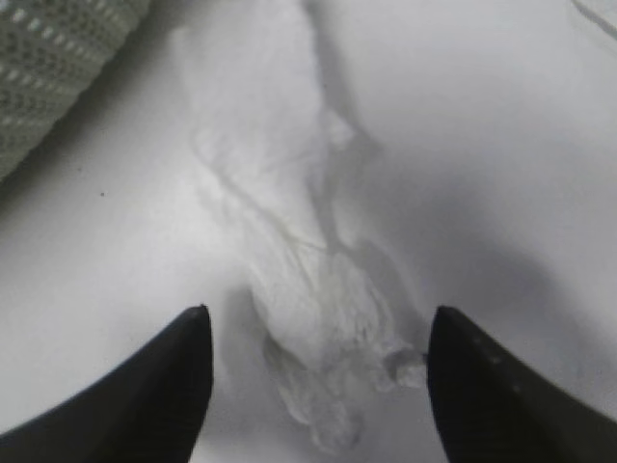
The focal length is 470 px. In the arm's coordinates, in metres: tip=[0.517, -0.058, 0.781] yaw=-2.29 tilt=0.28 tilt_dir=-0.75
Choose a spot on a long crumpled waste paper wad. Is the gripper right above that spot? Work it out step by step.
Long crumpled waste paper wad: at (309, 279)
Spot straight below the gripper: (319, 330)
Gap right in the image ≈ -0.003 m
Gap up in the image ≈ 0.014 m
Image right, in the arm's axes = (cos(yaw), sin(yaw)) = (cos(-2.29), sin(-2.29)) = (-0.659, -0.752)
Image up, in the arm's axes = (-sin(yaw), cos(yaw)) = (0.752, -0.659)
Move = gap right × image right + gap up × image up = -0.003 × (-0.659, -0.752) + 0.014 × (0.752, -0.659) = (0.013, -0.007) m
New position = tip + move = (0.517, -0.058) + (0.013, -0.007) = (0.530, -0.065) m
Distance to move = √(0.013² + (-0.007)²) = 0.015 m
Lined up (within 0.02 m)? 0.015 < 0.02, so yes
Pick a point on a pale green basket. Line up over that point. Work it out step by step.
Pale green basket: at (48, 67)
Spot straight below the gripper: (319, 330)
Gap right in the image ≈ -0.062 m
Gap up in the image ≈ 0.066 m
Image right, in the arm's axes = (cos(yaw), sin(yaw)) = (cos(-2.29), sin(-2.29)) = (-0.659, -0.752)
Image up, in the arm's axes = (-sin(yaw), cos(yaw)) = (0.752, -0.659)
Move = gap right × image right + gap up × image up = -0.062 × (-0.659, -0.752) + 0.066 × (0.752, -0.659) = (0.090, 0.003) m
New position = tip + move = (0.517, -0.058) + (0.090, 0.003) = (0.607, -0.055) m
Distance to move = √(0.090² + 0.003²) = 0.090 m
Lined up before the move (within 0.02 m)? 0.090 ≥ 0.02, so no
